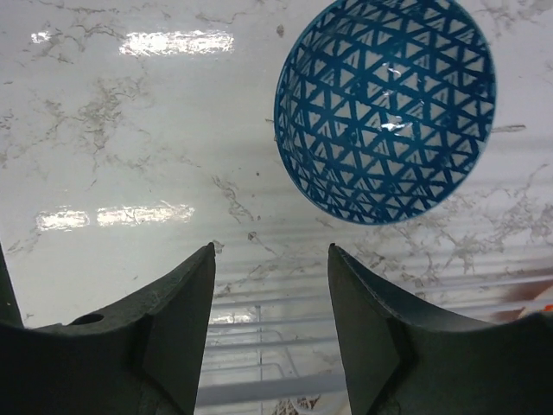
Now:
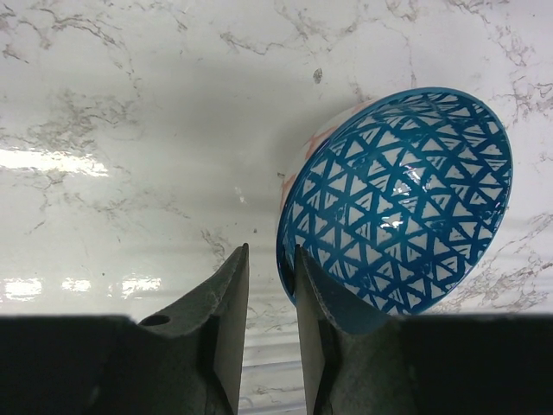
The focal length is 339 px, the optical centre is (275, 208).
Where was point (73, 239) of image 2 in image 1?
[117, 192]
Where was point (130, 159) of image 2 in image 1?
[148, 123]
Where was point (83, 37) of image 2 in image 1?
[103, 38]
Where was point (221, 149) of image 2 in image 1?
[214, 105]
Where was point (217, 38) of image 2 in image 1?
[193, 18]
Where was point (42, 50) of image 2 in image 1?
[80, 53]
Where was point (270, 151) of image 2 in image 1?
[254, 101]
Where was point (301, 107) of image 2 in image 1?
[273, 60]
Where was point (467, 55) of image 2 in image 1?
out of view
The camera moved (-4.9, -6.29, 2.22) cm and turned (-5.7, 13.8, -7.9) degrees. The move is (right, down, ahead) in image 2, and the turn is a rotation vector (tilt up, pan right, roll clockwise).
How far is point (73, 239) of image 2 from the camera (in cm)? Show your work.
In image 1: (117, 192)
Lens distortion: small
Corrected for the turn = (117, 192) rotated by (5.7, -13.8, 7.9) degrees = (7, 121)
Shift in y = 121 - 239 = -118 px
Pixels from centre = 121 - 208 = -87 px
Depth = (focal length * move down - pixels from centre * move ahead) / shift = (339 * (-6.29) - (-87) * 2.22) / (-118) = (-2132.31 - (-193.14)) / (-118) = -1939.17 / (-118) = 16.4 cm
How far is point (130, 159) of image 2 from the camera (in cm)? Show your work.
In image 1: (148, 123)
Lens distortion: small
Corrected for the turn = (148, 123) rotated by (5.7, -13.8, 7.9) degrees = (55, 46)
Shift in y = 46 - 159 = -113 px
Pixels from centre = 46 - 208 = -162 px
Depth = (focal length * move down - pixels from centre * move ahead) / shift = (339 * (-6.29) - (-162) * 2.22) / (-113) = (-2132.31 - (-359.64)) / (-113) = -1772.67 / (-113) = 15.7 cm
